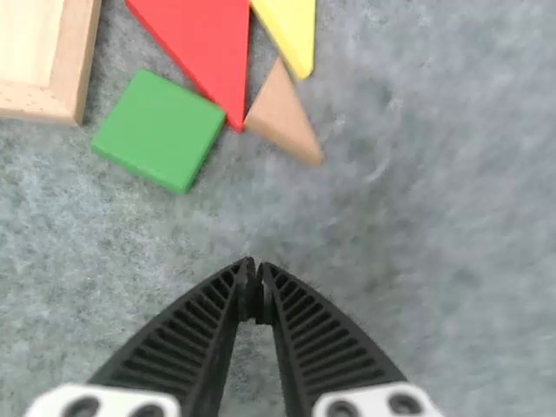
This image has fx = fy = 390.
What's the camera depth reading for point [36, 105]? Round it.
Around 14 cm.
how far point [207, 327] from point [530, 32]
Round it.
Looks like 22 cm.
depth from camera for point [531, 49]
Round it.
Approximately 21 cm.
